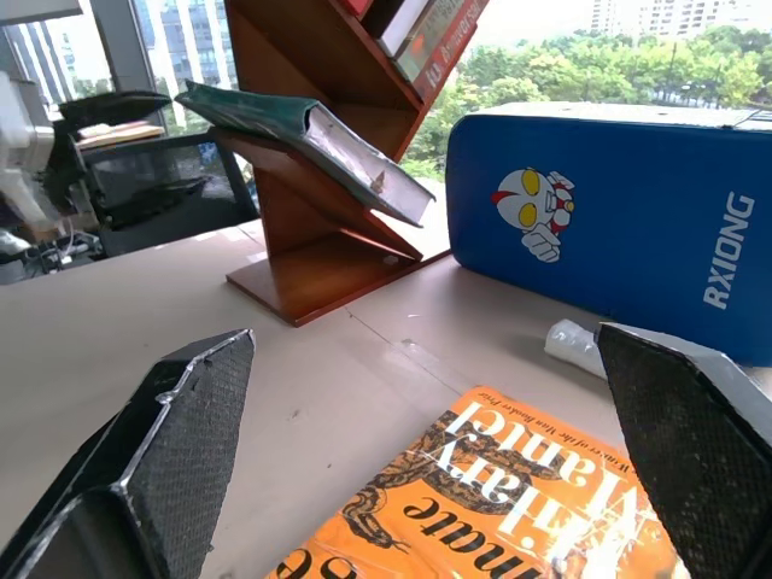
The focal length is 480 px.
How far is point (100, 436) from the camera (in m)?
0.06
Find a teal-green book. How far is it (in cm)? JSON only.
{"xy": [296, 121], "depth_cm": 30.6}
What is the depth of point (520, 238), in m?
0.42
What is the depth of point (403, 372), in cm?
35.9
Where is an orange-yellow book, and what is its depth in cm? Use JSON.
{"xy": [502, 491], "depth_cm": 23.9}
